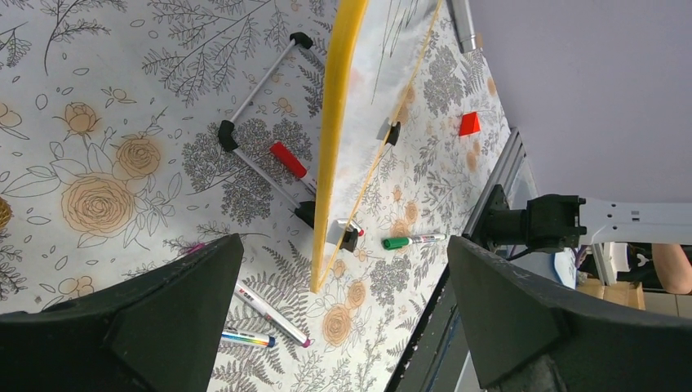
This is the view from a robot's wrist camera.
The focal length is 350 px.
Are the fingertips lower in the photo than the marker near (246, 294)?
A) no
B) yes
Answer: A
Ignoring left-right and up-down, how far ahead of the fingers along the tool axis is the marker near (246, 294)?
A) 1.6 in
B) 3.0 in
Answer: A
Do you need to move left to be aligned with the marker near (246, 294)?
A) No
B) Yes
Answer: B
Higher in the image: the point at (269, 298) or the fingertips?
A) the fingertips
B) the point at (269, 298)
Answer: A
